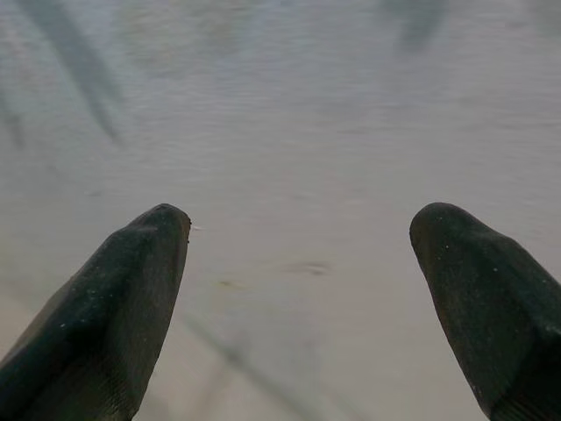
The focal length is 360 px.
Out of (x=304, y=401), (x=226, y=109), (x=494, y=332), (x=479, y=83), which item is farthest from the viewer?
(x=304, y=401)

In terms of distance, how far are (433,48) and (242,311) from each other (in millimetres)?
217

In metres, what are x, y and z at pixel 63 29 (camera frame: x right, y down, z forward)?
(-0.099, -0.080, 0.164)

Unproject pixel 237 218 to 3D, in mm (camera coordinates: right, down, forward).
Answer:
(-24, 8, 214)

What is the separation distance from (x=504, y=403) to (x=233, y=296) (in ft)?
0.702

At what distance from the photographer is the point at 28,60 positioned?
179 millimetres

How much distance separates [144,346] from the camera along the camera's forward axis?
0.071m

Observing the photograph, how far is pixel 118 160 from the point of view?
20.6 cm

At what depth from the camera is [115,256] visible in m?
0.069

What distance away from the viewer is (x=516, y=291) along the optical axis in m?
0.063

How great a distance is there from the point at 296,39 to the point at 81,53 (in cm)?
10.4

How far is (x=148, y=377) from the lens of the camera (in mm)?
75

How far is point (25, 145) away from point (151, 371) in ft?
0.658

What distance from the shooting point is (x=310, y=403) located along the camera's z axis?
0.355 m

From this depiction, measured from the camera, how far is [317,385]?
325 millimetres

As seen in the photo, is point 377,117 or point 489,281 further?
point 377,117

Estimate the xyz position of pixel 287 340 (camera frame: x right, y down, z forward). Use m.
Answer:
(0.007, 0.109, 0.286)

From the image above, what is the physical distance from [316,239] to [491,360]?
0.143m

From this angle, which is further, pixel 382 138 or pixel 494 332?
pixel 382 138

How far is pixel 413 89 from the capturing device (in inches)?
5.72

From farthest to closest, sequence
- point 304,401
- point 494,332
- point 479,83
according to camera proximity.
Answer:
point 304,401, point 479,83, point 494,332

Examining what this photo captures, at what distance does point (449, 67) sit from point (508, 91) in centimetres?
2.5

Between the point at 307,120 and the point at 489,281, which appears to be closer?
the point at 489,281
